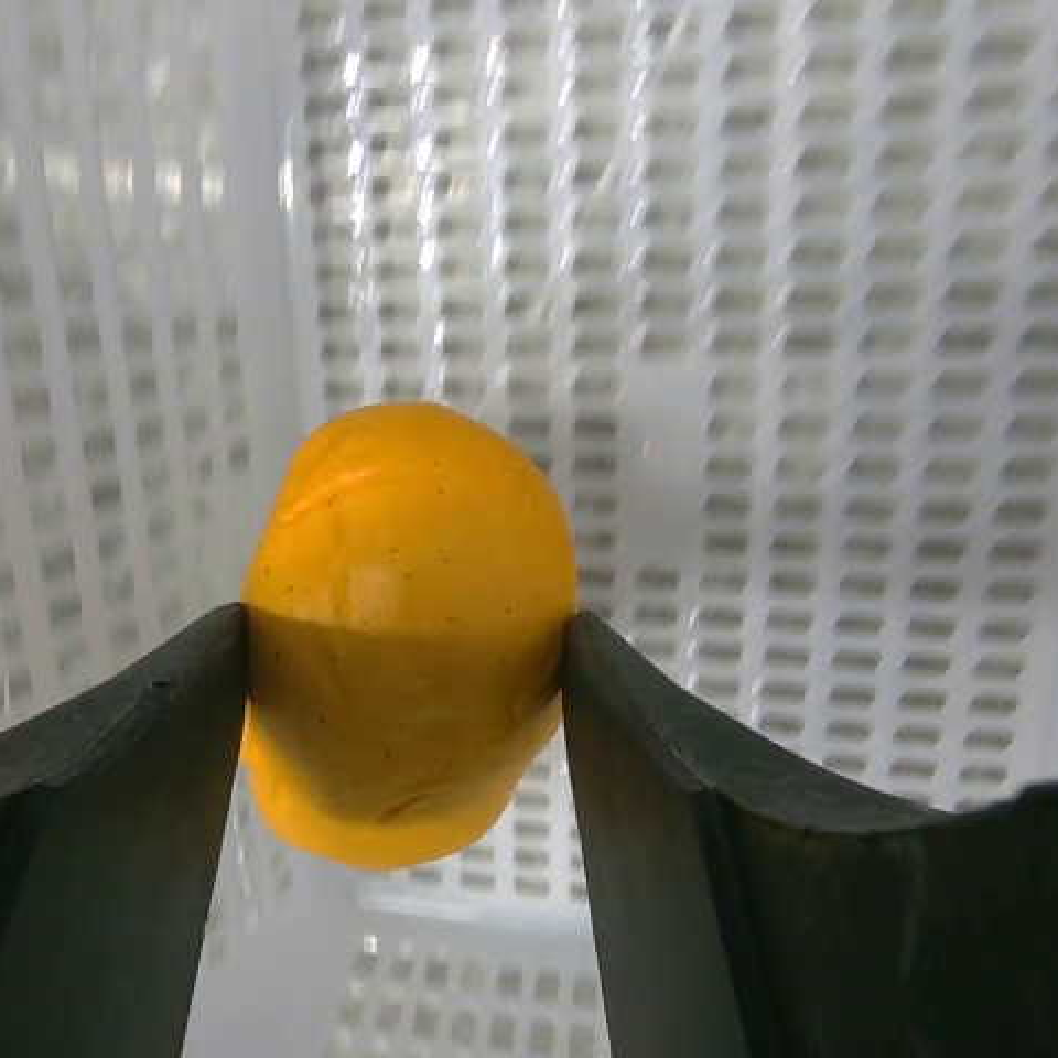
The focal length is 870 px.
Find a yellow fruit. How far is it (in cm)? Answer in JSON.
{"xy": [406, 629], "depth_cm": 13.7}
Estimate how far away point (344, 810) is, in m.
0.150
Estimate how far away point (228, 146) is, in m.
0.196
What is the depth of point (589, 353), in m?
0.204
